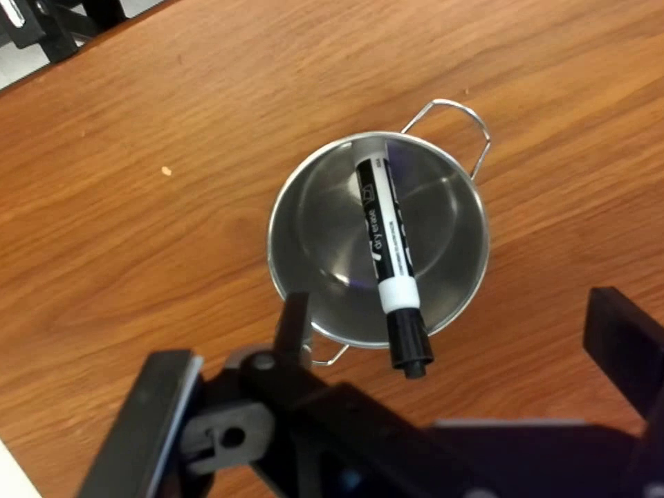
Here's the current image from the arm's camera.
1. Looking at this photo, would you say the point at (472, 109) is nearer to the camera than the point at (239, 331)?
yes
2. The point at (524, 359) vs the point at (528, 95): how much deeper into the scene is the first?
about 1.6 in
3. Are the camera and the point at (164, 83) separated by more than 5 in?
yes
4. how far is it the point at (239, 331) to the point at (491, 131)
about 7.5 in
